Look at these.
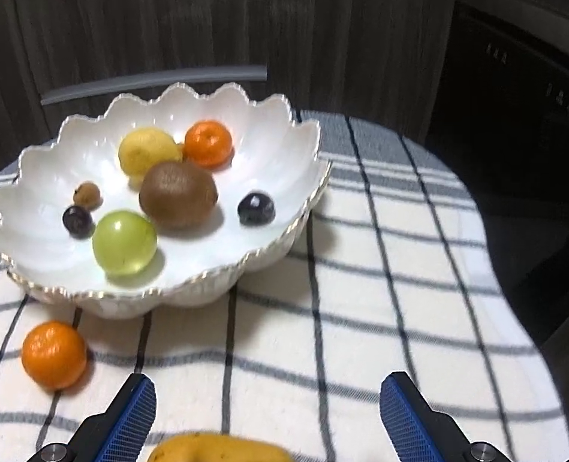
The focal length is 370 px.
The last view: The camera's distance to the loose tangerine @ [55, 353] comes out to 18.5 centimeters.
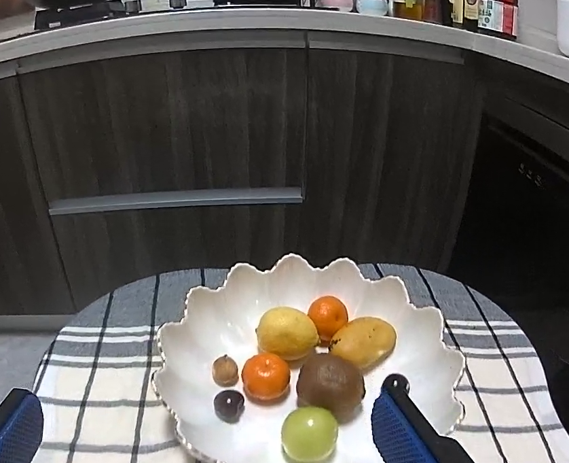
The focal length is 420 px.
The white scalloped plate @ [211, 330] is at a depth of 42.1 centimeters.
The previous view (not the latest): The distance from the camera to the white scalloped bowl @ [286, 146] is 33.5 centimeters.
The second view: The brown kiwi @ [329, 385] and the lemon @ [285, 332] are 7.3 centimeters apart.
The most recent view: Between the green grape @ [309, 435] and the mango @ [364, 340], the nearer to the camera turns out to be the green grape.
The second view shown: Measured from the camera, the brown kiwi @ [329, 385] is 34.9 centimeters away.
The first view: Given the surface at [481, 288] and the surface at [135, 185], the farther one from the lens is the surface at [135, 185].
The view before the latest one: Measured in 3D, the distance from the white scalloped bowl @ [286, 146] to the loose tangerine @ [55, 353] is 25.4 centimeters.
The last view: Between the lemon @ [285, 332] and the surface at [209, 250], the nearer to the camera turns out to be the lemon @ [285, 332].
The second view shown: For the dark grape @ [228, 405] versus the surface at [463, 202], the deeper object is the surface at [463, 202].
